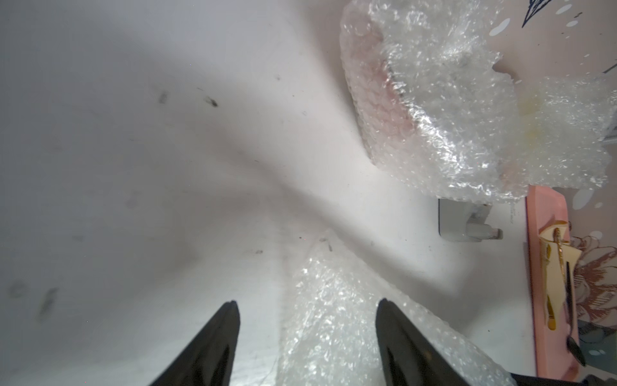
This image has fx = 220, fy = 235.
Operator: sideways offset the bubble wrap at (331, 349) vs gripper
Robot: Right: 0.7 inches.
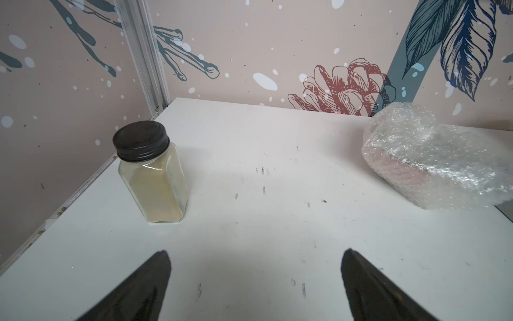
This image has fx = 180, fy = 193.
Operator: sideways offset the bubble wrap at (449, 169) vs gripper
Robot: Right: 8.6 inches.
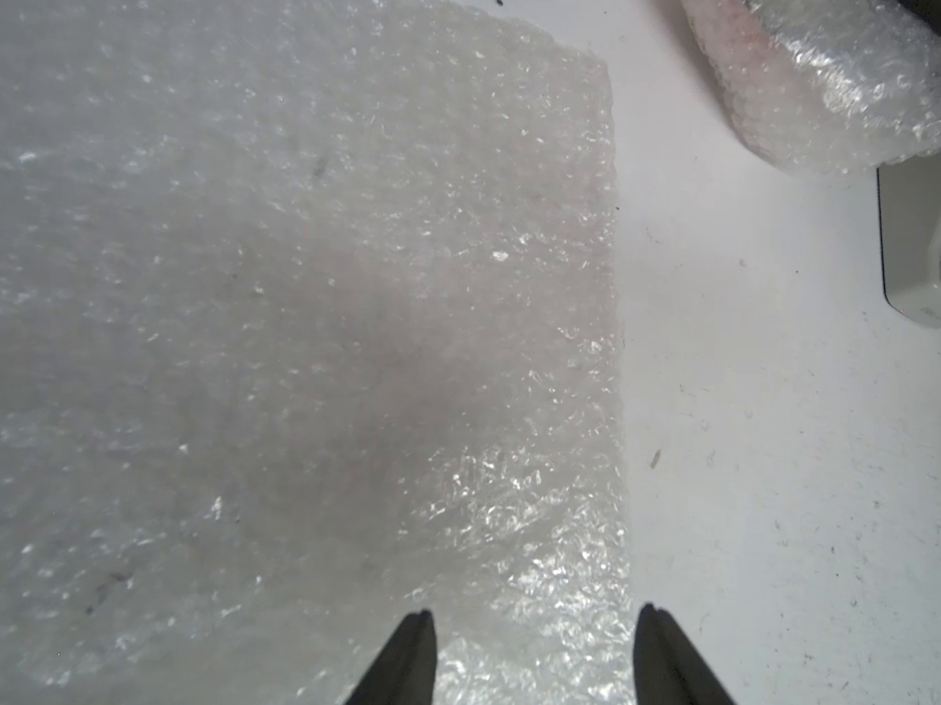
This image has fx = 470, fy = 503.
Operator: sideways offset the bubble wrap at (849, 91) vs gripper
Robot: Right: 4.8 inches.
